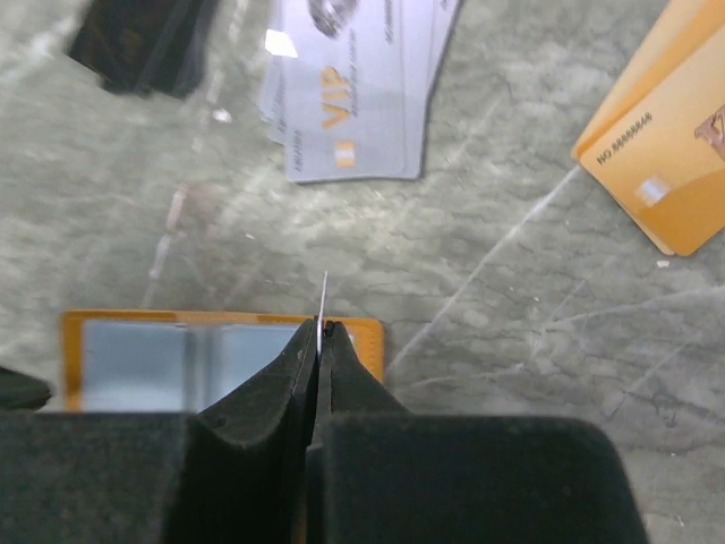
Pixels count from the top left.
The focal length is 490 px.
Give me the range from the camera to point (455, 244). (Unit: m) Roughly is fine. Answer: 0.21 metres
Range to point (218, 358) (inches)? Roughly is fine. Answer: 9 inches
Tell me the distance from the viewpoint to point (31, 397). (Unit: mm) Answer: 211 millimetres
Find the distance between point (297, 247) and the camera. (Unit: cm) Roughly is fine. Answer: 23 centimetres
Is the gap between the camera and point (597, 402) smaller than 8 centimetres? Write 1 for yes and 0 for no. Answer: 0
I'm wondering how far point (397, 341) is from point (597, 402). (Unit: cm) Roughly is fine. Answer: 8 centimetres
